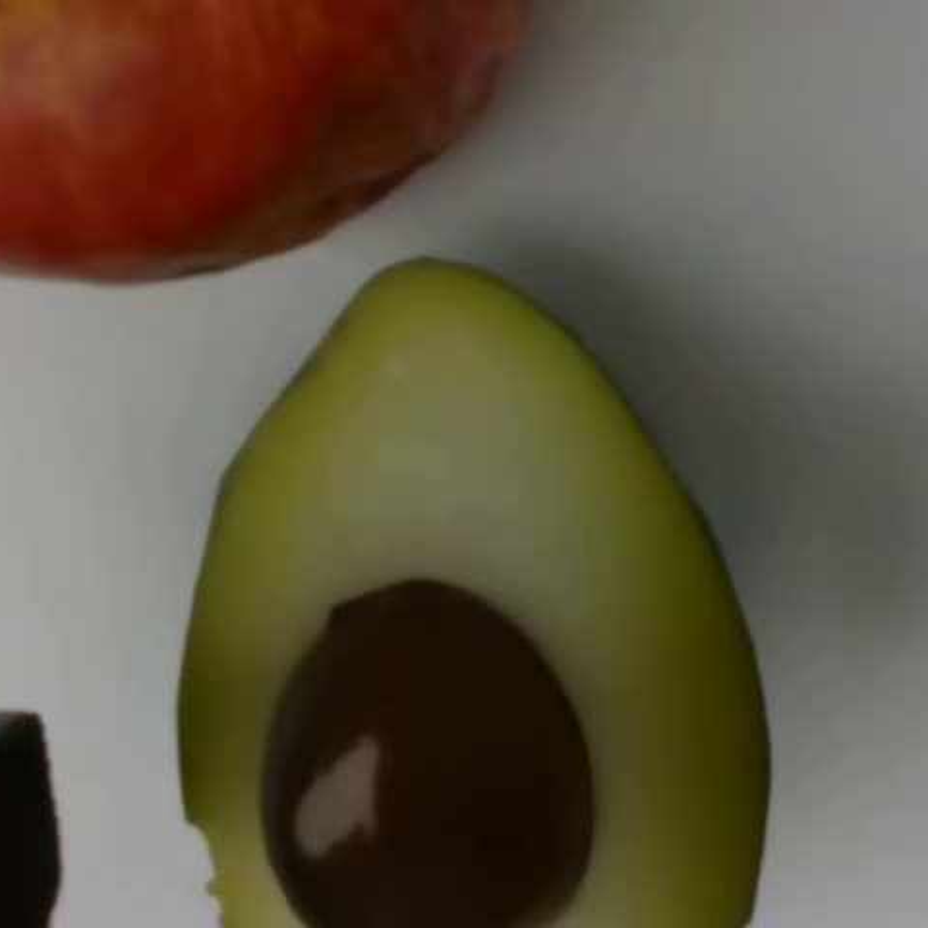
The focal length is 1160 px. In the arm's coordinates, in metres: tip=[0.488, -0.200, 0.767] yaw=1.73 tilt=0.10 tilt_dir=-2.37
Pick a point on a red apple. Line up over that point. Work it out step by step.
Red apple: pixel (99, 140)
Spot straight below the gripper: (514, 771)
Error right in the image ≈ -0.027 m
Error up in the image ≈ 0.063 m
Image right, in the arm's axes = (cos(yaw), sin(yaw)) = (cos(1.73), sin(1.73)) = (-0.159, 0.987)
Image up, in the arm's axes = (-sin(yaw), cos(yaw)) = (-0.987, -0.159)
Move = error right * image right + error up * image up = -0.027 * (-0.159, 0.987) + 0.063 * (-0.987, -0.159) = (-0.058, -0.037) m
Goal = tip + move = (0.488, -0.200) + (-0.058, -0.037) = (0.430, -0.237) m
Distance to move = sqrt((-0.058)^2 + (-0.037)^2) = 0.069 m
Lined up already (within 0.02 m)? 0.069 >= 0.02, so no
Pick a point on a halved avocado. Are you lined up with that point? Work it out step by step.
Halved avocado: pixel (474, 700)
Spot straight below the gripper: (514, 771)
Error right in the image ≈ -0.004 m
Error up in the image ≈ 0.010 m
Image right, in the arm's axes = (cos(yaw), sin(yaw)) = (cos(1.73), sin(1.73)) = (-0.159, 0.987)
Image up, in the arm's axes = (-sin(yaw), cos(yaw)) = (-0.987, -0.159)
Move = error right * image right + error up * image up = -0.004 * (-0.159, 0.987) + 0.010 * (-0.987, -0.159) = (-0.009, -0.006) m
Goal = tip + move = (0.488, -0.200) + (-0.009, -0.006) = (0.479, -0.206) m
Distance to move = sqrt((-0.009)^2 + (-0.006)^2) = 0.011 m
Lined up (within 0.02 m)? 0.011 < 0.02, so yes
